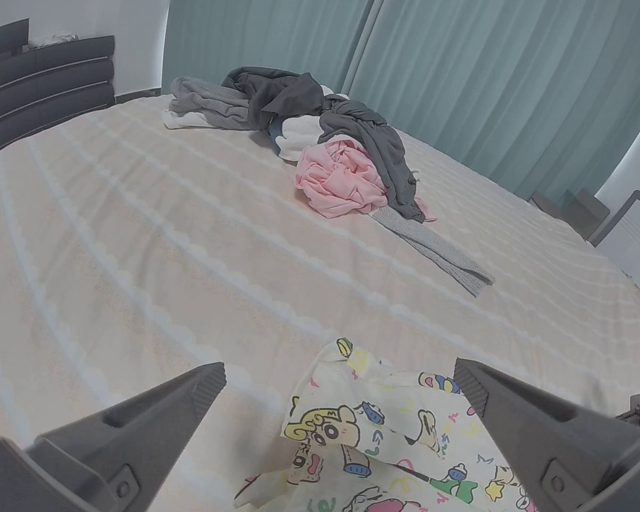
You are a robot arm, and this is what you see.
If I'm looking through this camera, how far away is the surface at <446, 97>?
Answer:
1066 mm.
Of the surface at <222, 195> and the surface at <438, 92>, which one is farther from the camera?
Answer:
The surface at <438, 92>.
Compute the depth of the surface at <258, 304> in camera coordinates.
Answer:
235 mm.
Going by depth from the camera, is the surface at <262, 223> the nearer one relative to the surface at <441, 163>?
Answer:
Yes.
Determine the distance from the surface at <258, 304> to the surface at <166, 288>.
Answer:
91 mm.
camera to the surface at <166, 288> distance pls
Answer:
215 mm.
need distance the surface at <441, 163> to the surface at <438, 92>
Answer:
575 mm.
What is the Euclidean distance between the surface at <262, 223> and the surface at <446, 97>?
Answer:
1342 mm.
